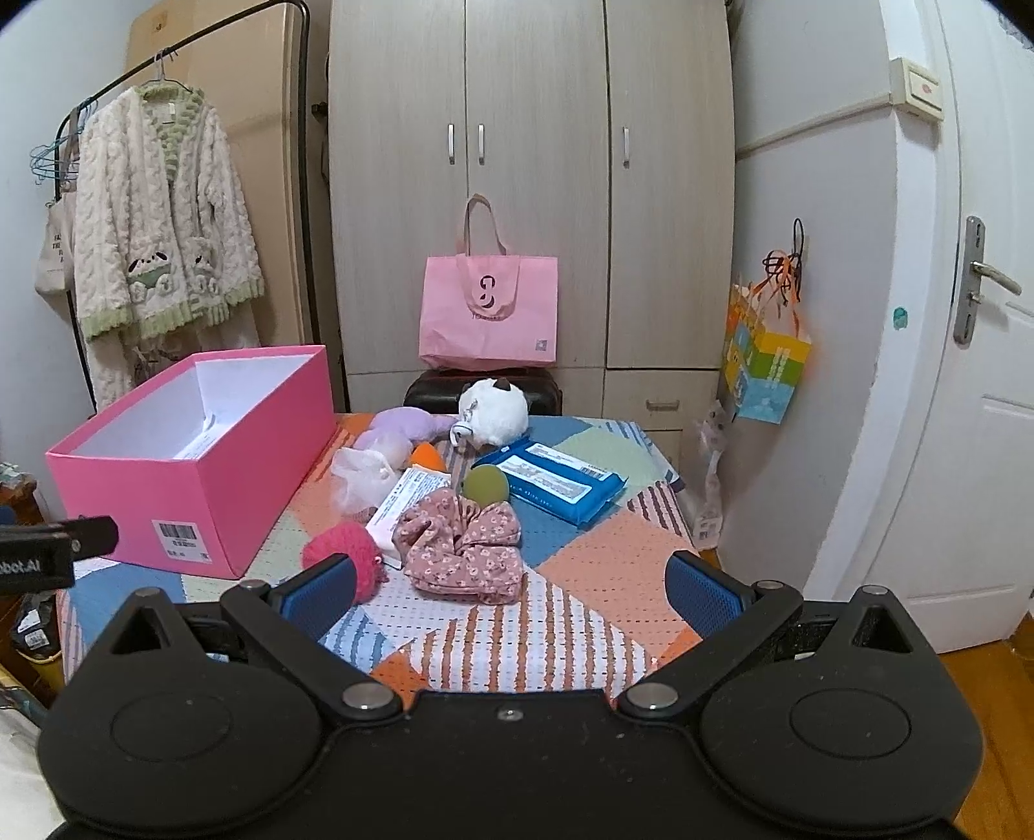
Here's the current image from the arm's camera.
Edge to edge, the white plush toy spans 2.9 inches.
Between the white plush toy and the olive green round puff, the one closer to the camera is the olive green round puff.
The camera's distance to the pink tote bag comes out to 42.1 inches.
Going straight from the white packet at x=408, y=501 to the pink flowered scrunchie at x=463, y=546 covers 2.5 inches.
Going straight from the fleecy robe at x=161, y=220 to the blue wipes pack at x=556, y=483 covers 42.3 inches.
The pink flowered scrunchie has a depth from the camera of 13.8 inches.
